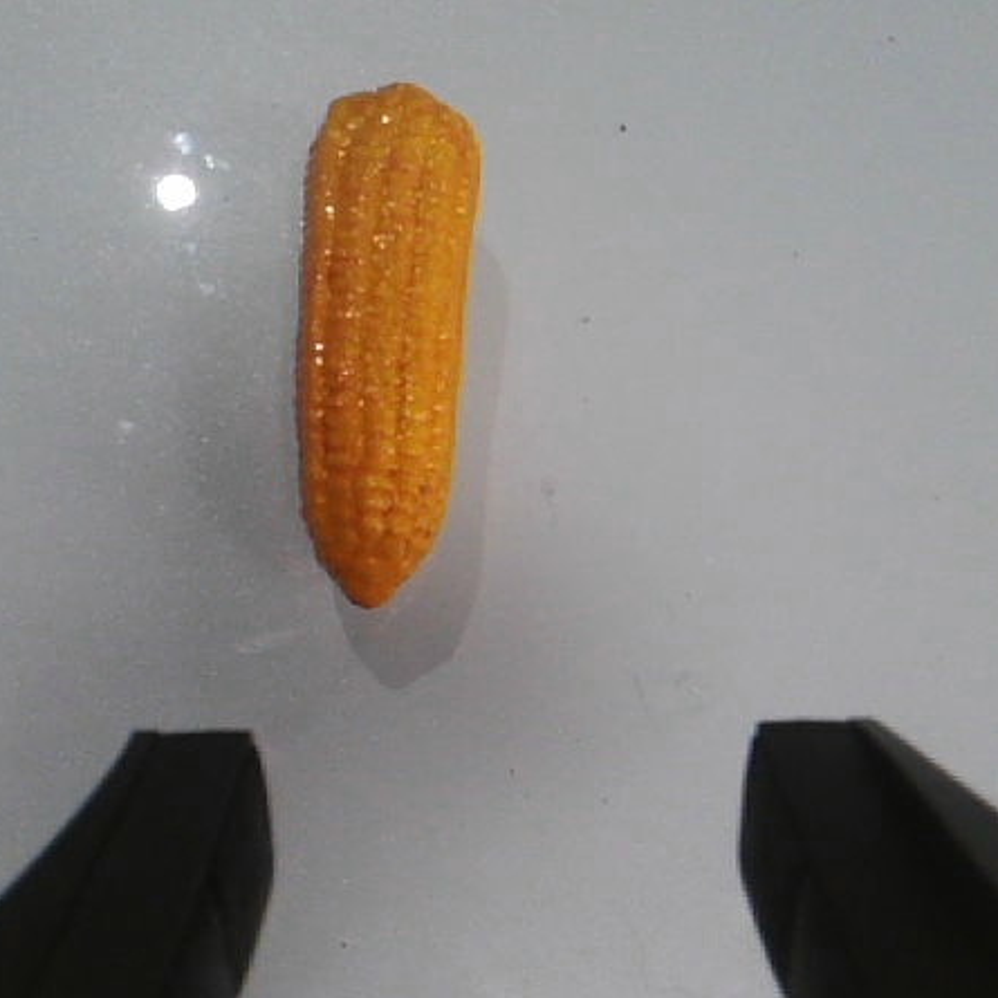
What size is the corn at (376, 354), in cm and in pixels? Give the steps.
Actual size ≈ 13.5 cm
Edge pixels: (353, 598), (402, 83)
Size in the image = √((402 − 353)² + (598 − 83)²) = 517 px
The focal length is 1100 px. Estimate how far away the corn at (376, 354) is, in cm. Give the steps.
Depth = focal length × actual size / size in the image = 1100 × 13.5 / 517 = 28.7 cm
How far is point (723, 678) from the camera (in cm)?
29.7
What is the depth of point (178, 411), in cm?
30.4
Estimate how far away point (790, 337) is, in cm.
32.6
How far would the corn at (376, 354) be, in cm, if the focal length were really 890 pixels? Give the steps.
Depth = focal length × actual size / size in the image = 890 × 13.5 / 517 = 23.2 cm
